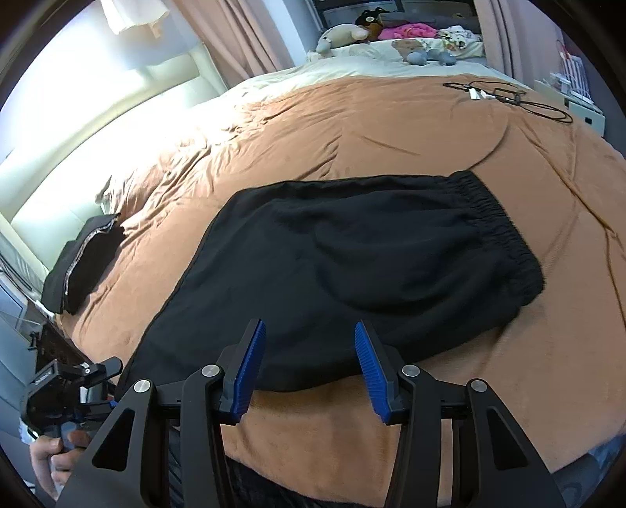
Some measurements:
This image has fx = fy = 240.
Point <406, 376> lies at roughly 7.1 cm from the camera.
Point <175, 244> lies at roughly 39.6 cm from the camera.
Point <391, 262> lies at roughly 20.3 cm from the camera.
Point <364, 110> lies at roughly 53.2 cm from the camera.
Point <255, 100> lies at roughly 89.0 cm from the camera.
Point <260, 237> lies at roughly 28.3 cm from the camera.
